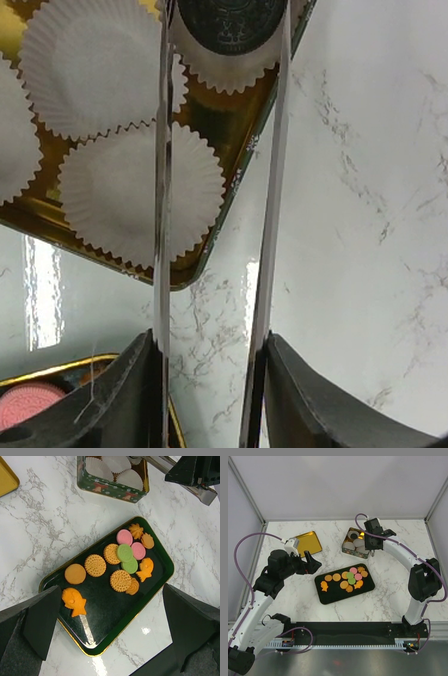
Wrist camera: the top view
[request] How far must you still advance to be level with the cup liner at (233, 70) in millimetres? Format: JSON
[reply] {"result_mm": 130}
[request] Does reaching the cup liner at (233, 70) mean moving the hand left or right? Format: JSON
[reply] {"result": "right"}
